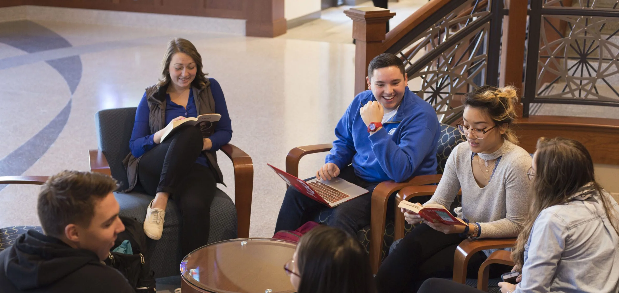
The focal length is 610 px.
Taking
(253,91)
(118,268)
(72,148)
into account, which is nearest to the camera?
(118,268)

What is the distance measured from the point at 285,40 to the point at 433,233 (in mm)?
7654

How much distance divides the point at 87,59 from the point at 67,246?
288 inches

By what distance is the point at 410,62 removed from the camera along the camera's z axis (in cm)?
367

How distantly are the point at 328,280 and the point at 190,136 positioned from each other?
5.49ft

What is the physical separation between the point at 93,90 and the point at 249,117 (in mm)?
2046

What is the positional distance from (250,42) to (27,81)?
11.6 feet

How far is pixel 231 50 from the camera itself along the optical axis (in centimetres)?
901

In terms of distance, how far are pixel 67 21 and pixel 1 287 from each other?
10936 millimetres

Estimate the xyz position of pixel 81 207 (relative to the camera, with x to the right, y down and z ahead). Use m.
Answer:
(-0.58, 0.15, 1.55)

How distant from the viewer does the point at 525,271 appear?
1798 mm

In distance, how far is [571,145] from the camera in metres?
1.79

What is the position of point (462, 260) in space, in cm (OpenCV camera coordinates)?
(54, 40, 216)

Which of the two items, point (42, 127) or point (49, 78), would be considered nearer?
point (42, 127)

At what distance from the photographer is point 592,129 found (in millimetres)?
3760

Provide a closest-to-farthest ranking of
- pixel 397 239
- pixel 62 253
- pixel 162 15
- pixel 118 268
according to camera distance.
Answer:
pixel 62 253
pixel 118 268
pixel 397 239
pixel 162 15

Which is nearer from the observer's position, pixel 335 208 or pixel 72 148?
pixel 335 208

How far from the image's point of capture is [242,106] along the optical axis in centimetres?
610

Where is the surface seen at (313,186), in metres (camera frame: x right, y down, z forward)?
(0.02, 0.19, 2.95)

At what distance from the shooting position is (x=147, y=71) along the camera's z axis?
7.56m

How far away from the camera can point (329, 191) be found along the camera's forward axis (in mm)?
2871

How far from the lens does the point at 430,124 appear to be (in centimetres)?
277

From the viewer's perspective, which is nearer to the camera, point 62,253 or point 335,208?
point 62,253
